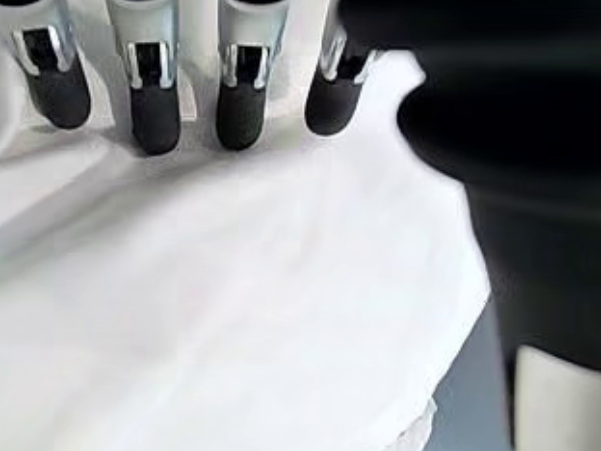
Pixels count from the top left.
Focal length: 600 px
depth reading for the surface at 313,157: 25.2 cm
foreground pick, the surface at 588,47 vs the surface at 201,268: the surface at 588,47
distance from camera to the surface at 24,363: 17.8 cm
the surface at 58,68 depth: 13.8 cm
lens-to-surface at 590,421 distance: 7.2 cm
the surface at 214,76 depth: 20.9 cm
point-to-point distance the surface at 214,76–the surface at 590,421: 16.7 cm
